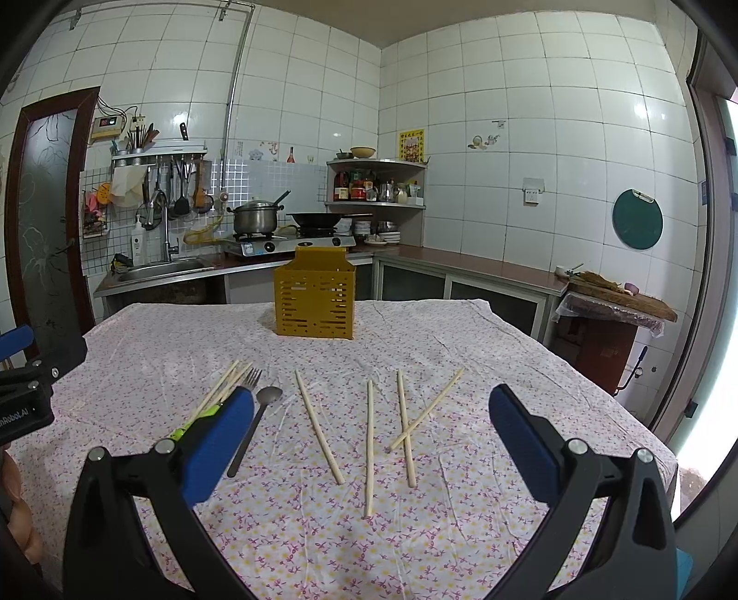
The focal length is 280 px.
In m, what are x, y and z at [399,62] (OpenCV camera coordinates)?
(0.266, -2.185, 1.884)

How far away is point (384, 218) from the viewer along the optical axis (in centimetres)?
232.9

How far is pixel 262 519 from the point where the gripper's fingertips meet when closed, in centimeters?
18.2

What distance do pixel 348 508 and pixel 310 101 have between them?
232.9cm

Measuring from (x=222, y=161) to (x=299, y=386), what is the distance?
5.471 feet

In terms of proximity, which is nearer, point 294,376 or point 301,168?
point 294,376

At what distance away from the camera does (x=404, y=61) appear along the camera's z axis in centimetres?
184.5

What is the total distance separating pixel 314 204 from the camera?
2036 millimetres

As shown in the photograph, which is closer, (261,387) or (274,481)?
(274,481)

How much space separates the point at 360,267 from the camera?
1717mm

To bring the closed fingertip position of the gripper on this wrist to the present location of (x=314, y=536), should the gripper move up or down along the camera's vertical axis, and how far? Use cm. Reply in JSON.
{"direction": "down", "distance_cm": 15.3}

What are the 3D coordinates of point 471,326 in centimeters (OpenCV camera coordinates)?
(23.5, 5.4, 62.7)

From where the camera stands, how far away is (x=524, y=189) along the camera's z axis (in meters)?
1.510

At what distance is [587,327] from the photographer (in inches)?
43.71

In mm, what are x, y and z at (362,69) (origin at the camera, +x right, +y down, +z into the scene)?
(-68, -2100, 1924)

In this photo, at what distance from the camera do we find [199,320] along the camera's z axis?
0.577 m

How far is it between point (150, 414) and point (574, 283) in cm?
156.8

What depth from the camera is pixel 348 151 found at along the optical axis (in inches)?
82.74

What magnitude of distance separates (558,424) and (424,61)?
8.618 feet

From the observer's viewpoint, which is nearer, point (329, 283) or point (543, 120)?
point (329, 283)

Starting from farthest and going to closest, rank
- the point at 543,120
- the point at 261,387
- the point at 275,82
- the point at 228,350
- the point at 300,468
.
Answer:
the point at 275,82 > the point at 543,120 > the point at 228,350 > the point at 261,387 > the point at 300,468

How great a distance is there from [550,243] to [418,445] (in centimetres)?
167.5

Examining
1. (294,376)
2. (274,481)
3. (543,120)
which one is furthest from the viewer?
(543,120)

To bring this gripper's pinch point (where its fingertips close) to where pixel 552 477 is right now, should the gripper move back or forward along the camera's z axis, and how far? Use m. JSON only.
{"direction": "back", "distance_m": 0.075}

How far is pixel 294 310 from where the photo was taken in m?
0.536

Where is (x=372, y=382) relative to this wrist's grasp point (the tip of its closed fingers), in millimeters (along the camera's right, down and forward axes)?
(3, 80, 276)

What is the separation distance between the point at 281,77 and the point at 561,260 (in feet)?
7.440
